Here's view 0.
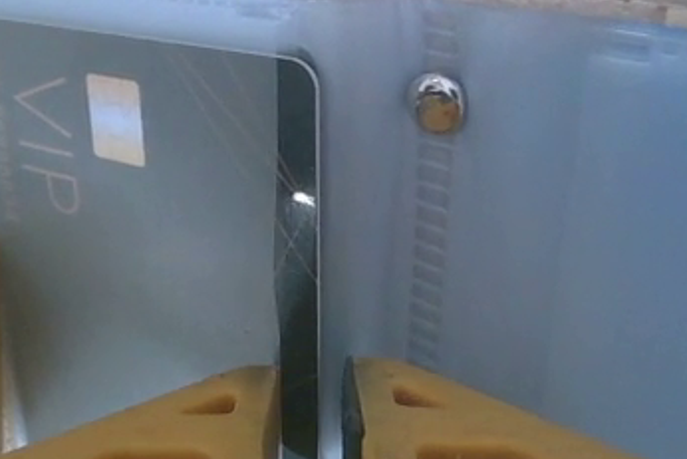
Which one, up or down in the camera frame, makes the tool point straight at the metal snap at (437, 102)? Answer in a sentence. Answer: In my own camera frame, to point at the metal snap at (437, 102) I have to go up.
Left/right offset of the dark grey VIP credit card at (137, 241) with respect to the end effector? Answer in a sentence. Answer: For the fingers to line up with the dark grey VIP credit card at (137, 241), the hand should shift 0.024 meters left.
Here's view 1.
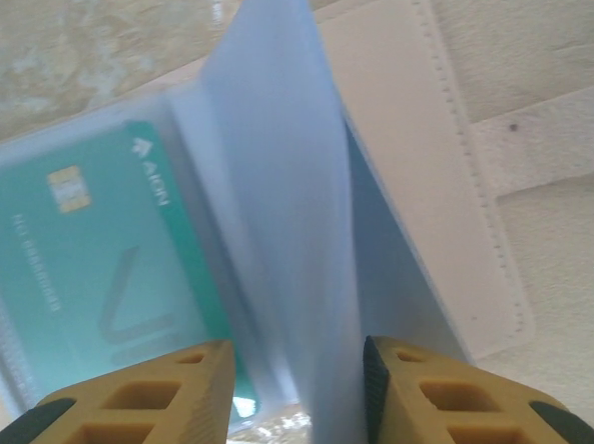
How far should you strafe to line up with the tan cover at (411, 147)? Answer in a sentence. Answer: The horizontal offset in the image from the tool tip to the tan cover at (411, 147) is 0.031 meters right.
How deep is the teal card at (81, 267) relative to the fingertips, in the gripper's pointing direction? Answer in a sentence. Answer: The teal card at (81, 267) lies ahead of the gripper tips, along the gripper axis, by 0.018 meters.
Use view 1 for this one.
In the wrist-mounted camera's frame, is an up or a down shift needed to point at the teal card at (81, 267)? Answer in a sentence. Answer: Pointing the TCP at the teal card at (81, 267) means moving it in the image up.
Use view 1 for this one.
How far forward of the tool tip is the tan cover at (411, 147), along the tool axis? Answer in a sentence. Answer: The remaining forward travel before the fingers are even with the tan cover at (411, 147) is 0.041 meters.
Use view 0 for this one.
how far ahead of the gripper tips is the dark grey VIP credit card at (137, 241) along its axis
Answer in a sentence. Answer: The forward offset of the dark grey VIP credit card at (137, 241) from the gripper's fingertips along the approach axis is 0.018 meters.
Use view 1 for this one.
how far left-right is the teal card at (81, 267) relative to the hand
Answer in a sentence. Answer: The horizontal offset in the image from the tool tip to the teal card at (81, 267) is 0.059 meters left.
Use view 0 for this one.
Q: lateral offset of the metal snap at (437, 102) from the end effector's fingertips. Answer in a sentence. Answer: Measured sideways from the fingers, the position of the metal snap at (437, 102) is 0.013 meters right.
